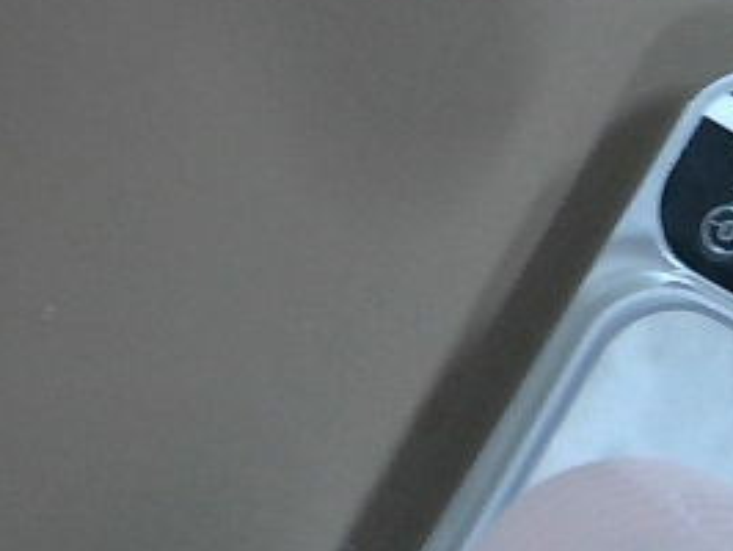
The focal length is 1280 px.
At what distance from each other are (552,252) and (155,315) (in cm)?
9.9

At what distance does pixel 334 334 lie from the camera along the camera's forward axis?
32.1cm

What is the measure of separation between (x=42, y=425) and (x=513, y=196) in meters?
0.129

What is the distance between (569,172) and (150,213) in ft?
0.340

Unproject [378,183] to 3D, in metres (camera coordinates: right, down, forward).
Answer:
(0.003, -0.023, 0.314)

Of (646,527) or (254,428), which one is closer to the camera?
(646,527)

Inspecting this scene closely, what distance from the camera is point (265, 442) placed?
326 millimetres

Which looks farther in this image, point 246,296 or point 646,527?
point 246,296

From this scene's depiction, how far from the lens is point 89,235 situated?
1.024 ft

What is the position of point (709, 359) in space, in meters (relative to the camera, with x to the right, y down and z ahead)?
(0.077, 0.019, 0.291)

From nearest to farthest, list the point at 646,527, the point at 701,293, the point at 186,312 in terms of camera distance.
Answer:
the point at 646,527 → the point at 701,293 → the point at 186,312

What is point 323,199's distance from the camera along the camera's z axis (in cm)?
31.4

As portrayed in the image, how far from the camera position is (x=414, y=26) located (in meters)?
0.307

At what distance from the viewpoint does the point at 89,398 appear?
320 mm

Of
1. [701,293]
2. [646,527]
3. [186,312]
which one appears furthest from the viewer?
[186,312]

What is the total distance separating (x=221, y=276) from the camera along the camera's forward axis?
0.316m

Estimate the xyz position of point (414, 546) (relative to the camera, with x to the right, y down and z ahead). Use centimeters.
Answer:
(1.2, 6.8, 33.4)

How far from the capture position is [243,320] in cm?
31.9

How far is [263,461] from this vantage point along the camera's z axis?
12.86 inches

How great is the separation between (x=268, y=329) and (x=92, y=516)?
0.064 meters

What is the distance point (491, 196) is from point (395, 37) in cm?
4.6
